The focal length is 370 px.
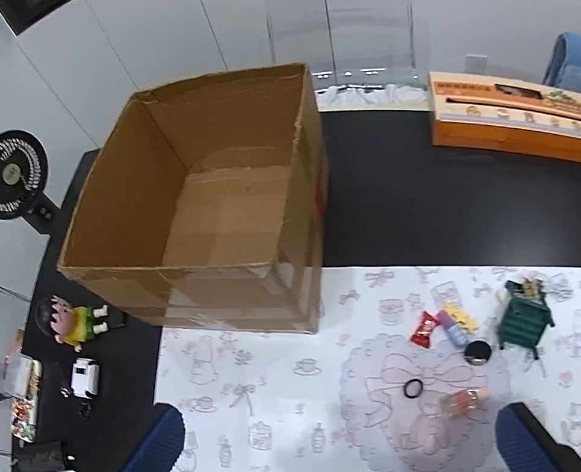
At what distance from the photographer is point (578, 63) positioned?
23.46 inches

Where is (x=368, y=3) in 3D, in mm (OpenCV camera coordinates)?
(234, -824, 1091)

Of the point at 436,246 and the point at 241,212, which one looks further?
the point at 241,212

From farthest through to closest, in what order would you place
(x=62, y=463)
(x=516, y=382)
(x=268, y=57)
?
(x=268, y=57) > (x=62, y=463) > (x=516, y=382)

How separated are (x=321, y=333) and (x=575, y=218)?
18.58 inches

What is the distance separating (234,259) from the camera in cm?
56.8

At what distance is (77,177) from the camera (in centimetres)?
81.5

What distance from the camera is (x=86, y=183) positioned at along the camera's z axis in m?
0.432

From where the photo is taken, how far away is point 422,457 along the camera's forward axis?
38.6cm

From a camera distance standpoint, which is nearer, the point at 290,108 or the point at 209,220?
the point at 290,108

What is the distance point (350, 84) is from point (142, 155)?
2.745ft

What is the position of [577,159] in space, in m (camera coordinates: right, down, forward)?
(0.532, -0.173, 0.541)

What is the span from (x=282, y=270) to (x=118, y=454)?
0.254m

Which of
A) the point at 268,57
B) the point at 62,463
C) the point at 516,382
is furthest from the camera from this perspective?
the point at 268,57

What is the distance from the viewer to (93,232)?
17.32 inches

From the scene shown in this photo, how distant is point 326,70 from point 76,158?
139.0 centimetres

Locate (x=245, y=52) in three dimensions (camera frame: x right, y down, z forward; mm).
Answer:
(-195, -738, 1351)

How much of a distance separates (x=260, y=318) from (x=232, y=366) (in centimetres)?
11.5

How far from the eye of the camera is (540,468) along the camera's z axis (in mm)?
66

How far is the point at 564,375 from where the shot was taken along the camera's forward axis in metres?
0.386

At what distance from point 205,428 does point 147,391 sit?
0.118 metres

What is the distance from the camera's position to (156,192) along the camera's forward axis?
0.589 meters

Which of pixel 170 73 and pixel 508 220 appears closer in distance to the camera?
pixel 508 220
